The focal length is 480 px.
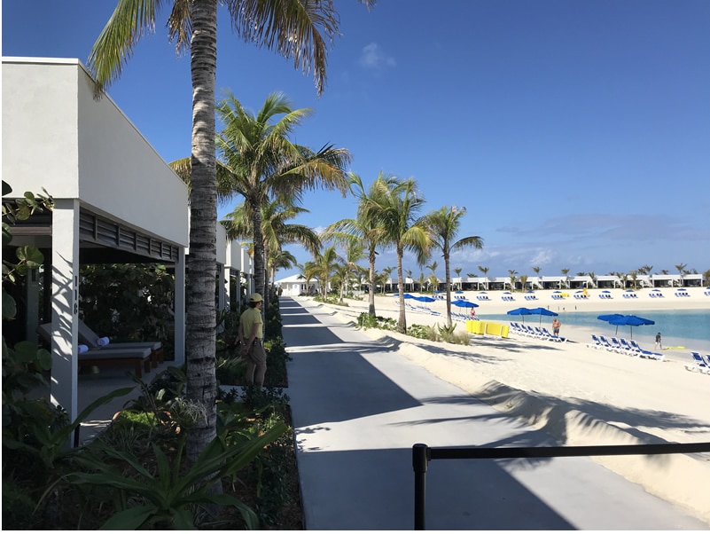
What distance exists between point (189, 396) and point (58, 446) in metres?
1.05

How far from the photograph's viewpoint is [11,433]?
3.87 m

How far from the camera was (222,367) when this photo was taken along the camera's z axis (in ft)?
29.7

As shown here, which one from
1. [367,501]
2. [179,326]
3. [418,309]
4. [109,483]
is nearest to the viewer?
[109,483]

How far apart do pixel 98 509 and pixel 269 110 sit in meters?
10.9

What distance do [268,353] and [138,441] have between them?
619cm

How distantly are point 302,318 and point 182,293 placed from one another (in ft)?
68.3

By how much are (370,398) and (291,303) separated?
5225cm

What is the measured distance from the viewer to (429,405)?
799 cm

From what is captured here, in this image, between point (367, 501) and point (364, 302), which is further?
point (364, 302)

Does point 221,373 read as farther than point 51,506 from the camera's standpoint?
Yes

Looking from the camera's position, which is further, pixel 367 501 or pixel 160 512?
pixel 367 501

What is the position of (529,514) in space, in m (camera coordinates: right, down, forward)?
(1.49, 2.11, 4.11)

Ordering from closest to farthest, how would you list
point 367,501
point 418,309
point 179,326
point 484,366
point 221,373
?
point 367,501, point 221,373, point 179,326, point 484,366, point 418,309

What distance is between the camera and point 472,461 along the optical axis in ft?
18.0

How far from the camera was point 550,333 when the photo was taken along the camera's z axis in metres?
30.1

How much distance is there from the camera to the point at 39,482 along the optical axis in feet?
12.8

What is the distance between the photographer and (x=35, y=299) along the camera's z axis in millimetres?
11516

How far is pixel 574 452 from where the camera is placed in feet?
9.40

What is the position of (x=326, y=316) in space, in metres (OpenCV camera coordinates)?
(-1.98, 3.44, 33.66)

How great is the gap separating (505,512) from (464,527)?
51cm

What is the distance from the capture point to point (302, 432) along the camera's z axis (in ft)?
21.5

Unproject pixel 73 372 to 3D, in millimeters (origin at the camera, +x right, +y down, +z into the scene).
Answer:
(-2984, 1112, 5094)
